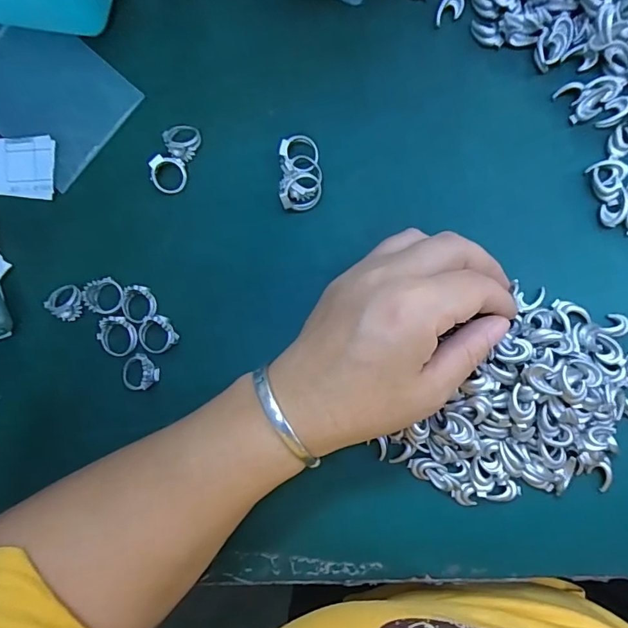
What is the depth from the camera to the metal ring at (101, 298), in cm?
28.0
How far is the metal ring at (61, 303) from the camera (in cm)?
28.3
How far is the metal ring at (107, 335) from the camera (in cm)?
27.7
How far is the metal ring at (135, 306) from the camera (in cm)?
27.6
